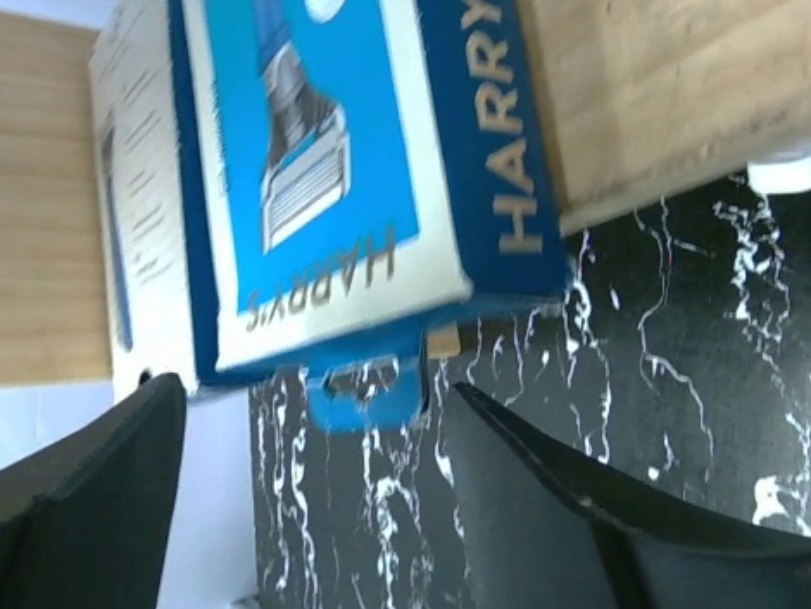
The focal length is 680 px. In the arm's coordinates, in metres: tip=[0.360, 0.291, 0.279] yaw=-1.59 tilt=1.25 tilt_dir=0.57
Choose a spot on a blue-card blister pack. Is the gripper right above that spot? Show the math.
Blue-card blister pack: at (380, 200)
Spot straight below the gripper: (416, 392)
Offset right in the image ≈ 0.006 m (as if seen from straight overhead; perspective puts the point's pixel left of the landing spot)
Offset up in the image ≈ 0.045 m
Image right, in the arm's axes = (cos(yaw), sin(yaw)) = (cos(-1.59), sin(-1.59)) = (-0.019, -1.000)
Image up, in the arm's axes = (-sin(yaw), cos(yaw)) = (1.000, -0.019)
Move = offset right × image right + offset up × image up = 0.006 × (-0.019, -1.000) + 0.045 × (1.000, -0.019) = (0.045, -0.007) m
Goal = tip + move = (0.360, 0.291) + (0.045, -0.007) = (0.405, 0.284) m
Distance to move = √(0.045² + (-0.007)²) = 0.046 m
Lined up (within 0.02 m)? 0.046 ≥ 0.02, so no
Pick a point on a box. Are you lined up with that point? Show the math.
Box: at (161, 285)
Spot straight below the gripper: (416, 392)
Offset right in the image ≈ -0.133 m
Offset up in the image ≈ 0.035 m
Image right, in the arm's axes = (cos(yaw), sin(yaw)) = (cos(-1.59), sin(-1.59)) = (-0.019, -1.000)
Image up, in the arm's axes = (-sin(yaw), cos(yaw)) = (1.000, -0.019)
Move = offset right × image right + offset up × image up = -0.133 × (-0.019, -1.000) + 0.035 × (1.000, -0.019) = (0.038, 0.132) m
Goal = tip + move = (0.360, 0.291) + (0.038, 0.132) = (0.398, 0.423) m
Distance to move = √(0.038² + 0.132²) = 0.137 m
Lined up (within 0.02 m)? 0.137 ≥ 0.02, so no
